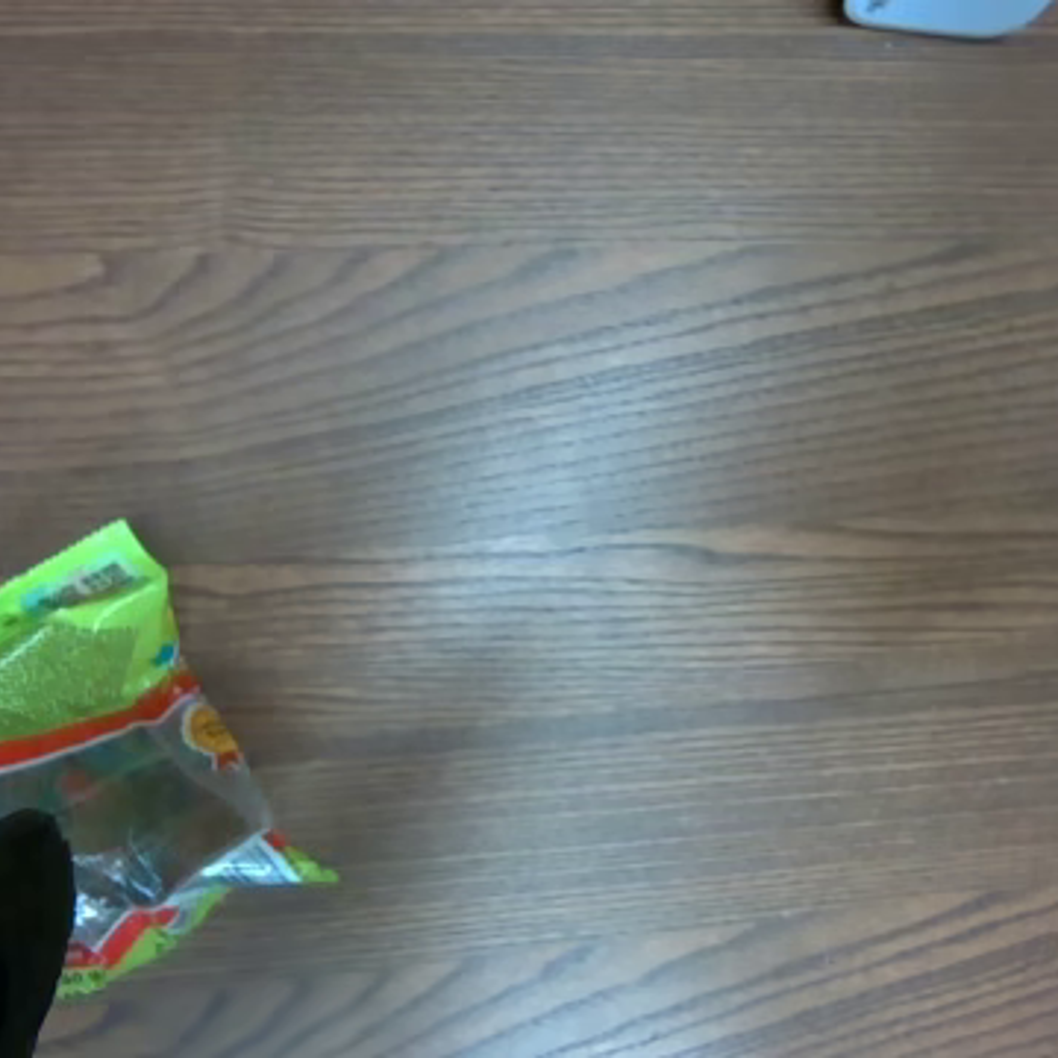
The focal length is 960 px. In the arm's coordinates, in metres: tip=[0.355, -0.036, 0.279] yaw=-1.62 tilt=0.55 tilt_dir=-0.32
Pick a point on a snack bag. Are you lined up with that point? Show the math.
Snack bag: at (42, 715)
Where the gripper would land: (443, 665)
Gap right in the picture ≈ -0.132 m
Gap up in the picture ≈ -0.012 m
Picture right, in the arm's axes = (cos(yaw), sin(yaw)) = (cos(-1.62), sin(-1.62)) = (-0.049, -0.999)
Picture up, in the arm's axes = (-sin(yaw), cos(yaw)) = (0.999, -0.049)
Move = gap right · picture right + gap up · picture up = -0.132 · (-0.049, -0.999) + (-0.012) · (0.999, -0.049) = (-0.006, 0.132) m
Goal = tip + move = (0.355, -0.036) + (-0.006, 0.132) = (0.349, 0.096) m
Distance to move = √((-0.006)² + 0.132²) = 0.132 m
Lined up (within 0.02 m)? 0.132 ≥ 0.02, so no
